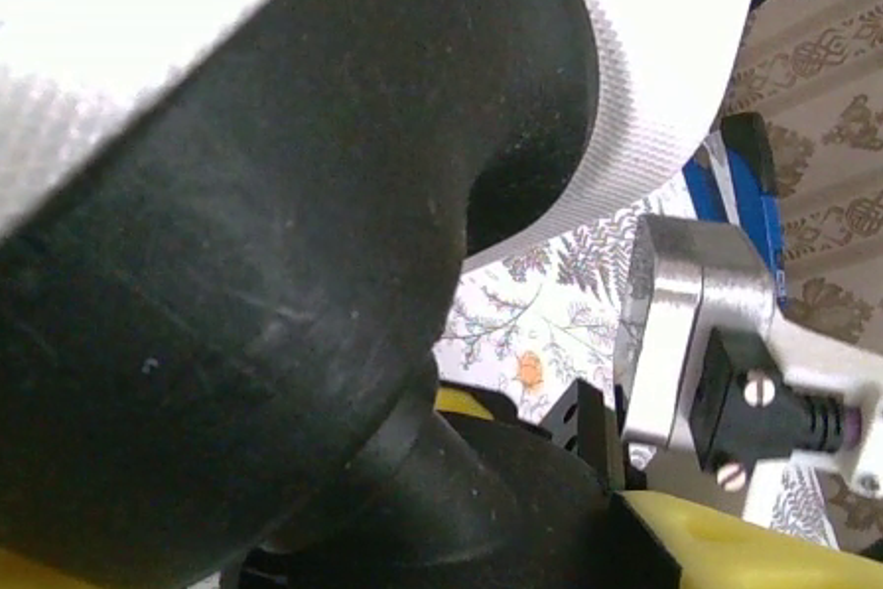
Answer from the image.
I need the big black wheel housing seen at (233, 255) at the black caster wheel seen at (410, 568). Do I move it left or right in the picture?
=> right
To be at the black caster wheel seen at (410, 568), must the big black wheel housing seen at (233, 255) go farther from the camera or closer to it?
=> farther
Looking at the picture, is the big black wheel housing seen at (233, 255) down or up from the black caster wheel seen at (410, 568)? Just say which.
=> up
